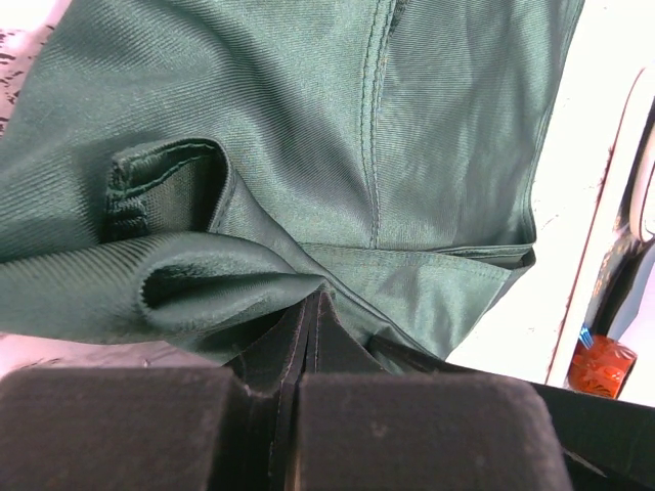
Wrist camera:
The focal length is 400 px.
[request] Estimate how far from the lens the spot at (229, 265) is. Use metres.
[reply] 0.117 m
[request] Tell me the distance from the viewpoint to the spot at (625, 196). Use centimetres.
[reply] 41.3 cm
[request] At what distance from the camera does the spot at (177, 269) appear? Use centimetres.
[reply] 10.3 cm
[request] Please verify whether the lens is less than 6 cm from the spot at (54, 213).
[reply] nope
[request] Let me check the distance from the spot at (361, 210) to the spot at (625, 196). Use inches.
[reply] 15.4 in
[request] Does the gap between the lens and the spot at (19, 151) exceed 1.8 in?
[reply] yep
